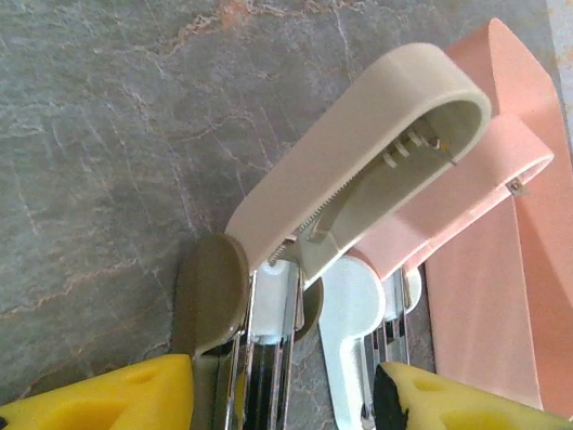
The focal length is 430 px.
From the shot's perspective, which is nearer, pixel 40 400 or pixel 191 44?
pixel 40 400

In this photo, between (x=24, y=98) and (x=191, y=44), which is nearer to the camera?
(x=24, y=98)

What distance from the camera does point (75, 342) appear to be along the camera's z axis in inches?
3.40

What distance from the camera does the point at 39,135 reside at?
8.8 centimetres

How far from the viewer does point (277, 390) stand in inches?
3.91

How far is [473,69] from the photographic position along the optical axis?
18.6 cm

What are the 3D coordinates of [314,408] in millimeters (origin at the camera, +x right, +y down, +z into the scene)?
(9, 62, 135)

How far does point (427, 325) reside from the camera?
197 millimetres

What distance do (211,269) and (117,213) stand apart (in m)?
0.03

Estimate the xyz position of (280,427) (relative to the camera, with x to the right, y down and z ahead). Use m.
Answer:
(-0.002, 0.050, 0.098)

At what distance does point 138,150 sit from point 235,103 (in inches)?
1.51

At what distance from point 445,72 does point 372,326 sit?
0.08m

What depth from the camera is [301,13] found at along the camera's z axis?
164 millimetres

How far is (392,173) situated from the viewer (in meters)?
0.09

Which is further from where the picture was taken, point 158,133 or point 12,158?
point 158,133

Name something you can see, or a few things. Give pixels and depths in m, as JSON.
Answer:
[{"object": "tray", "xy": [543, 325], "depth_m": 0.278}, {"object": "worktop", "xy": [66, 131], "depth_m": 0.092}, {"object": "stapler", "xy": [369, 152], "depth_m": 0.073}]

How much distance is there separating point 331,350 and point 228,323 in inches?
2.33

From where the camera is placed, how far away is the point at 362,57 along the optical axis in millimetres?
192
